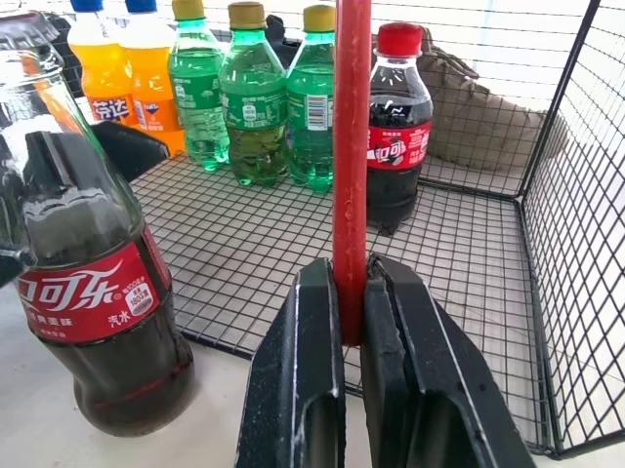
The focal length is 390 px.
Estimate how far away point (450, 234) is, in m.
0.324
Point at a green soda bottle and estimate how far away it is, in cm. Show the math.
Location: (252, 80)
Edges: (222, 94), (285, 94)
Span in pixels = 285 - 222 = 63 px
True span ≈ 5.5 cm
Depth = focal length × true span / span in pixels = 390 × 5.5 / 63 = 34.0 cm
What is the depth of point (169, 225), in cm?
32.8
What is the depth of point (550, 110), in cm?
32.1
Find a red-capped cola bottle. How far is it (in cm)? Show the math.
Location: (400, 109)
Edges: (395, 230), (404, 22)
Span in pixels = √((404 - 395)² + (230 - 22)²) = 208 px
True span ≈ 15.0 cm
Depth = focal length × true span / span in pixels = 390 × 15.0 / 208 = 28.1 cm
